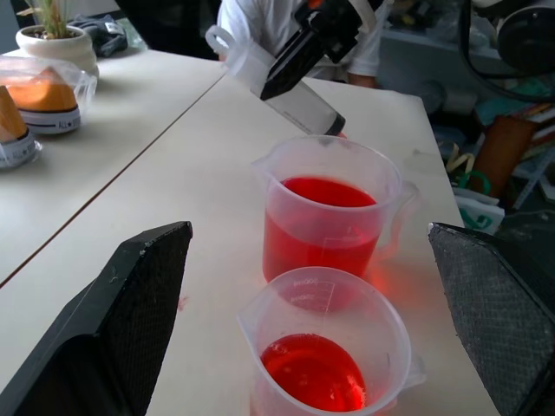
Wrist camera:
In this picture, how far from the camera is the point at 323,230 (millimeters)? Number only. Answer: 210
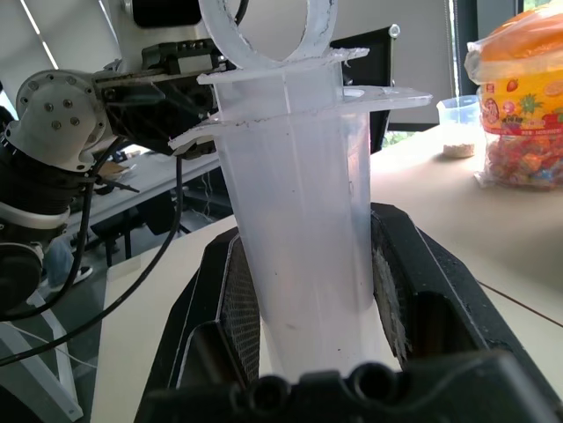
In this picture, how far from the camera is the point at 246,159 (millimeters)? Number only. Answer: 73
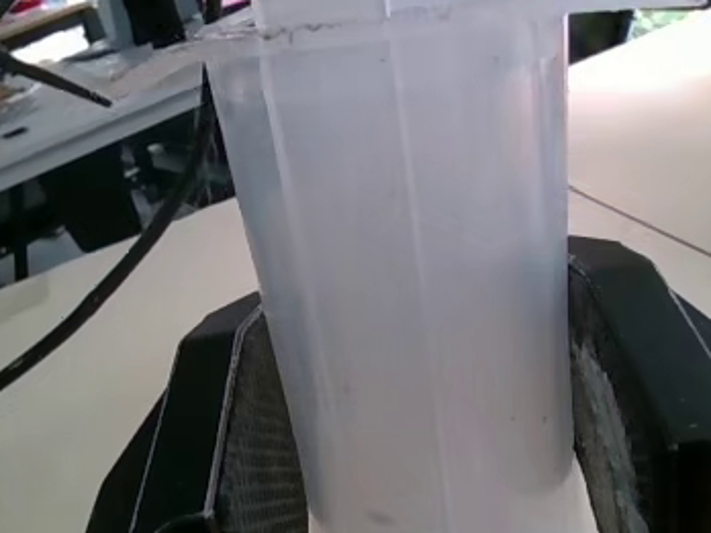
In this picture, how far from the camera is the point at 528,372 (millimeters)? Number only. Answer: 80
